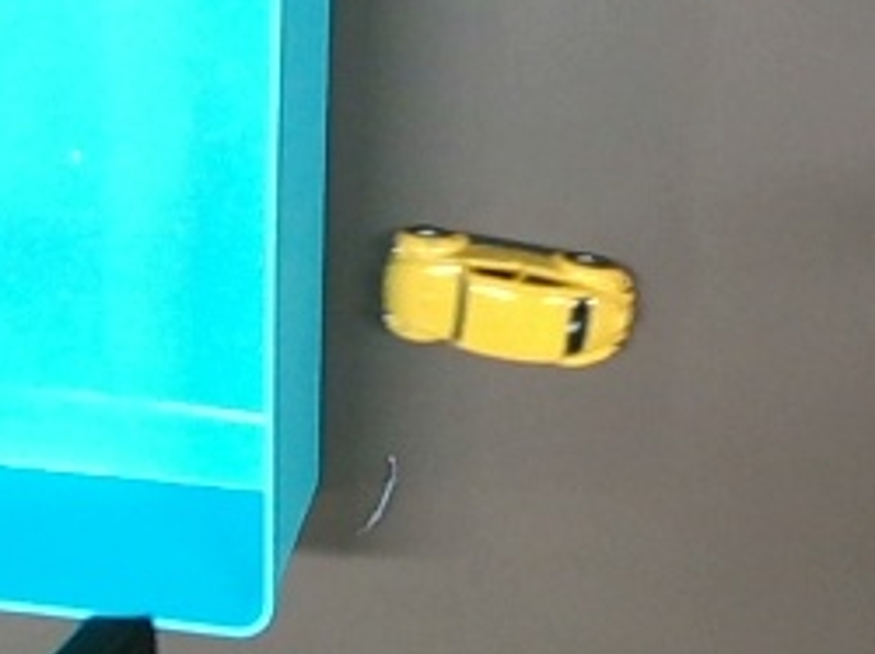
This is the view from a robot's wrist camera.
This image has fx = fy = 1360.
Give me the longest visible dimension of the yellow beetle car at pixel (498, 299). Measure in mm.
Roughly 106 millimeters
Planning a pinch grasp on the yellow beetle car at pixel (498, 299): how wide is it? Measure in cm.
Roughly 5.1 centimeters
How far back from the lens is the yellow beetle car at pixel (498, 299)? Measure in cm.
Roughly 56.2 centimeters
